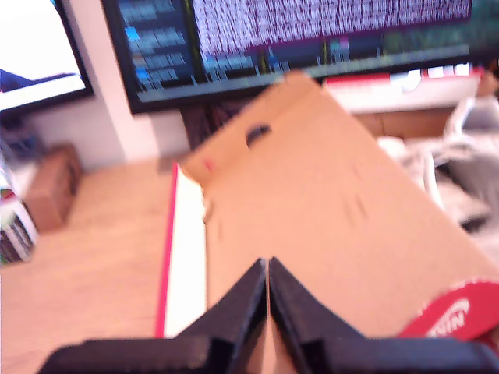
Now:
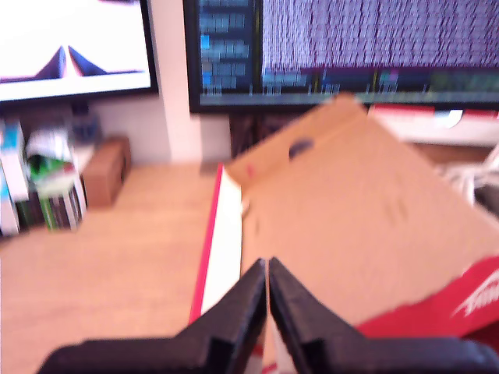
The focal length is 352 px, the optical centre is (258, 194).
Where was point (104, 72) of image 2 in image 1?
[30, 82]
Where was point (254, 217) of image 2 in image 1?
[217, 220]
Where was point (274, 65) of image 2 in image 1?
[215, 48]
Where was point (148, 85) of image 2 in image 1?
[82, 86]
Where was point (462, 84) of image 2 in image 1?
[417, 42]
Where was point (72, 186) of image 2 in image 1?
[14, 217]
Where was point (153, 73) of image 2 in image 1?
[85, 74]
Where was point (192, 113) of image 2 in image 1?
[133, 113]
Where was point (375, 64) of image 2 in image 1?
[324, 32]
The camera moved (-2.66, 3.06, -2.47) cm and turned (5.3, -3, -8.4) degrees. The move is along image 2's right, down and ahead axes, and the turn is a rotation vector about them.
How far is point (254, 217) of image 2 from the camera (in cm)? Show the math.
Same point in image 1: (217, 220)
Lens distortion: small
With the camera's turn undone = (217, 220) rotated by (-5.3, 3, 8.4) degrees = (229, 248)
Disparity in y = 248 - 217 = 31 px
Pixels from centre = 248 - 194 = 54 px
Depth = (focal length * move down - pixels from centre * move ahead) / disparity = (352 * 3.06 - 54 * (-2.47)) / 31 = (1077.12 - (-133.38)) / 31 = 1210.5 / 31 = 39.0 cm
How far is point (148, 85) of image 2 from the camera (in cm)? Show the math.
Same point in image 1: (82, 86)
Lens distortion: small
With the camera's turn undone = (82, 86) rotated by (-5.3, 3, 8.4) degrees = (123, 101)
Disparity in x = 123 - 148 = -25 px
Pixels from centre = 123 - 258 = -135 px
Depth = (focal length * move right - pixels from centre * move ahead) / disparity = (352 * (-2.66) - (-135) * (-2.47)) / (-25) = (-936.32 - 333.45) / (-25) = -1269.77 / (-25) = 50.8 cm
